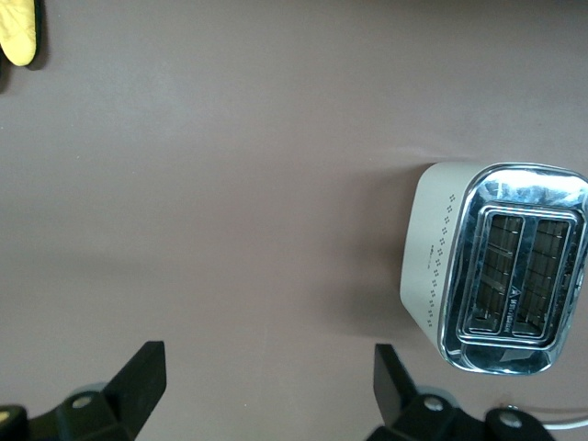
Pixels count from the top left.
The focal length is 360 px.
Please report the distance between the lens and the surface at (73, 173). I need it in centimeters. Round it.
About 54 centimeters
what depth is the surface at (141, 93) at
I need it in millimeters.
About 525 millimeters
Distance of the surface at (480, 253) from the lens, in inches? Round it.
About 15 inches
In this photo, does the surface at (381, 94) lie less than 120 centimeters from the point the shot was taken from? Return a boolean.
True
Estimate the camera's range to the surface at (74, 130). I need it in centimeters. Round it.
About 53 centimeters
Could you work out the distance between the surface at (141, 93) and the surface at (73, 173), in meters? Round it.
About 0.16 meters
